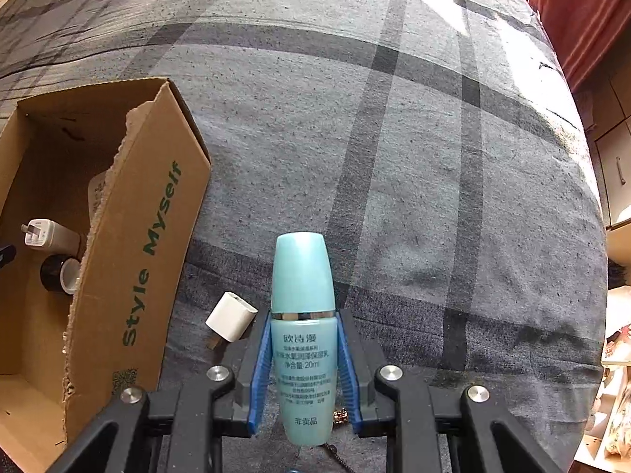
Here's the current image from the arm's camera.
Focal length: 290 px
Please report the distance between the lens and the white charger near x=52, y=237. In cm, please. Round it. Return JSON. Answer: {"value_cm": 19}
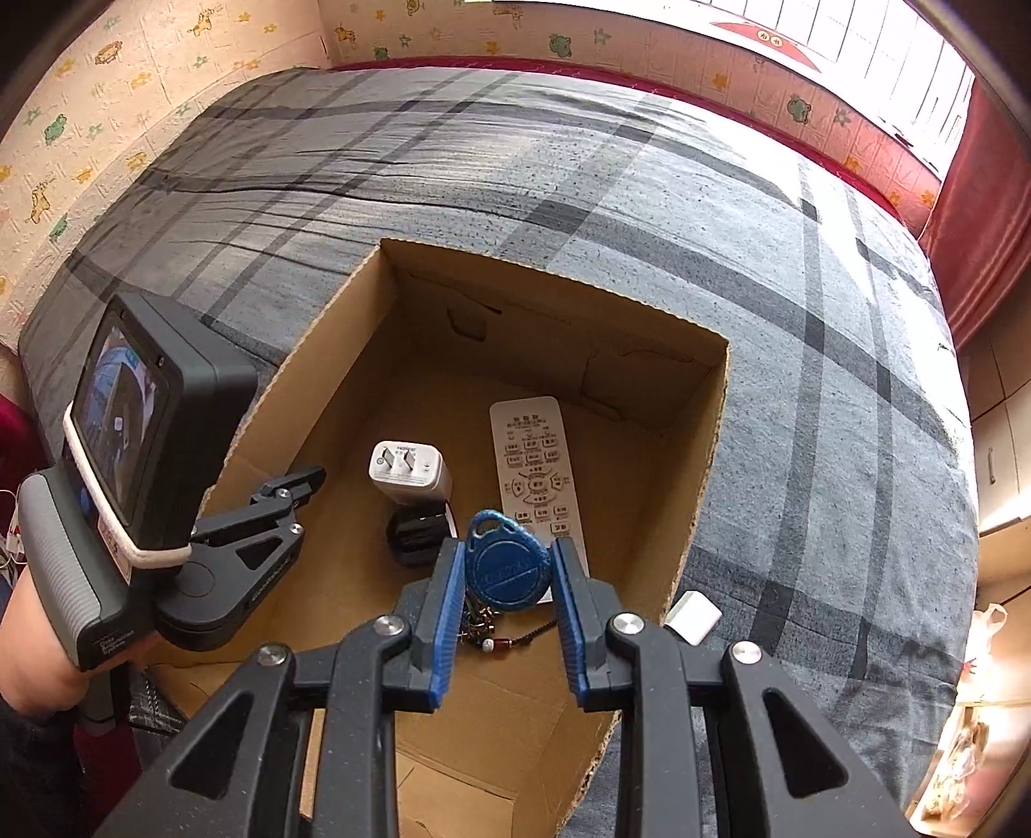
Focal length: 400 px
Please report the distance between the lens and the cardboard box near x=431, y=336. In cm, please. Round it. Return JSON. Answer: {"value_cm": 29}
